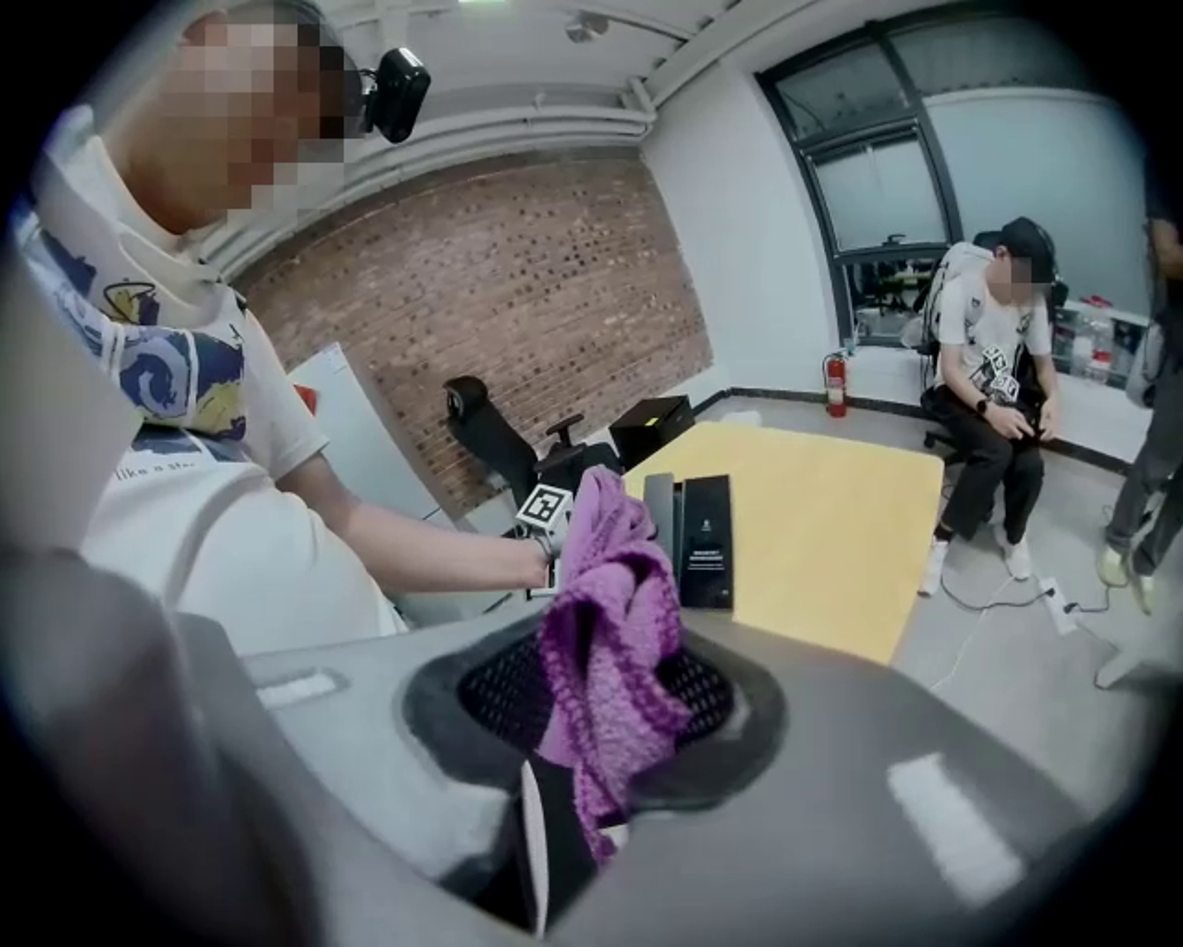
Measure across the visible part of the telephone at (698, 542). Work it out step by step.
True span: about 7.0 cm
Opposite edges: (675, 542), (731, 542)
Span in the image = 731 - 675 = 56 px
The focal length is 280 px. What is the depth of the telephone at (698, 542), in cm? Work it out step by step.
Depth = focal length * true span / span in the image = 280 * 7.0 / 56 = 35.0 cm
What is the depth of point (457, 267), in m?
1.346
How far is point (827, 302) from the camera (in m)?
1.389
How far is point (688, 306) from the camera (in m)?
2.129
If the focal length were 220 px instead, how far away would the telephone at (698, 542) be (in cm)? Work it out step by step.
Depth = focal length * true span / span in the image = 220 * 7.0 / 56 = 27.5 cm
